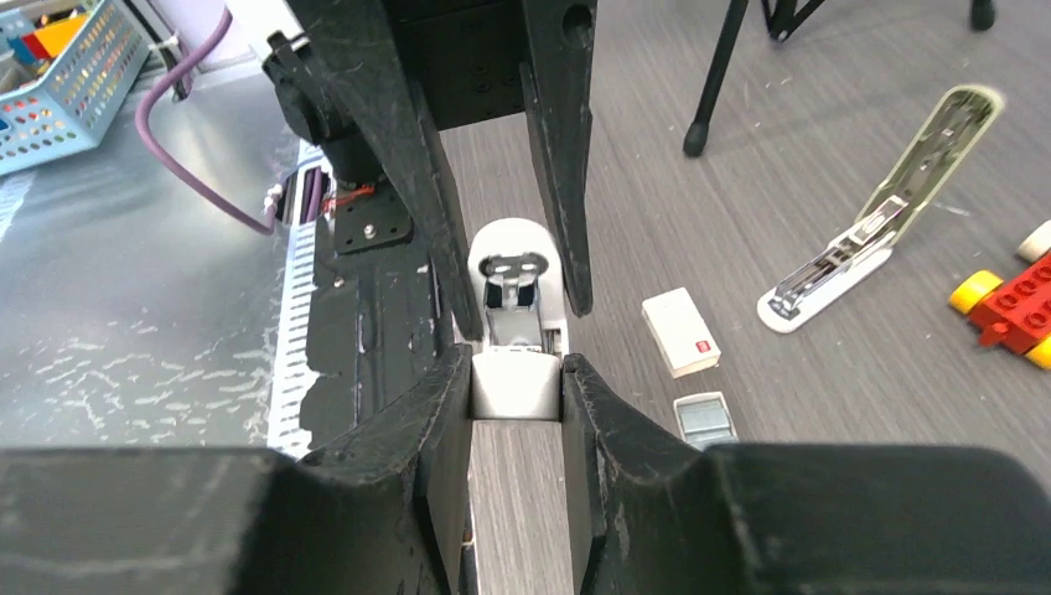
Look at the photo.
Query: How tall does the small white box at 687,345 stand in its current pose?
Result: Approximately 1.6 cm
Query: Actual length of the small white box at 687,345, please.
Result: Approximately 5.6 cm
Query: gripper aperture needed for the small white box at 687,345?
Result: Approximately 3.3 cm
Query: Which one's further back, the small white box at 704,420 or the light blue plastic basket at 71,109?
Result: The light blue plastic basket
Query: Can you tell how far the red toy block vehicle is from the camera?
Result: Approximately 30.4 cm
